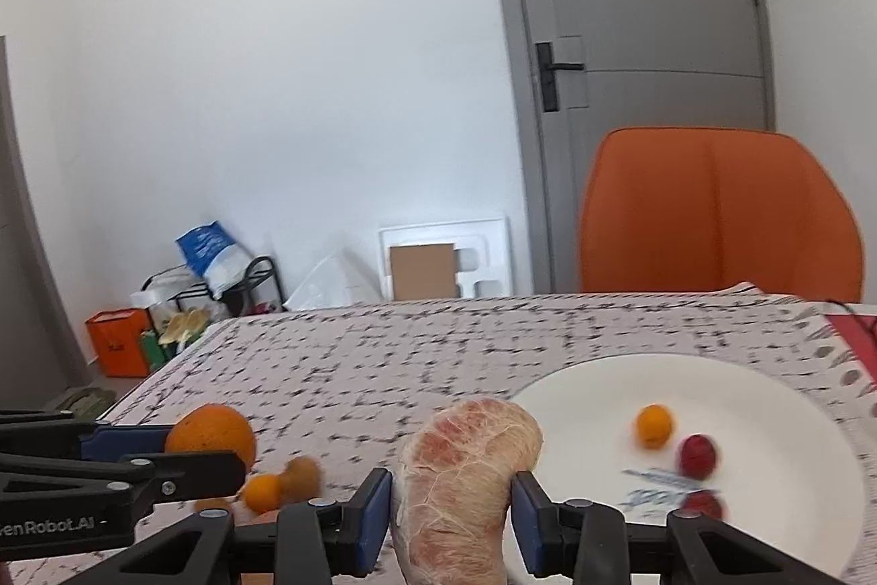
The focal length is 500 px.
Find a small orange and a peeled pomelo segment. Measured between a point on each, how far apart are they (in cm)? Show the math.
Small orange: at (654, 426), depth ≈ 27.1 cm
Peeled pomelo segment: at (463, 508), depth ≈ 12.0 cm
Offset in the image plane ≈ 11.3 cm
Depth offset = 27.1 - 12.0 = 15.1 cm
Distance = √(offset in the image plane² + depth offset²) = √(11.3² + 15.1²) = 18.9 cm
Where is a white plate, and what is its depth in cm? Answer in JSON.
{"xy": [776, 455], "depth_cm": 23.7}
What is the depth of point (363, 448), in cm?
32.0
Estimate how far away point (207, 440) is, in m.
0.188
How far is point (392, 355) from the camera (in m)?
0.437
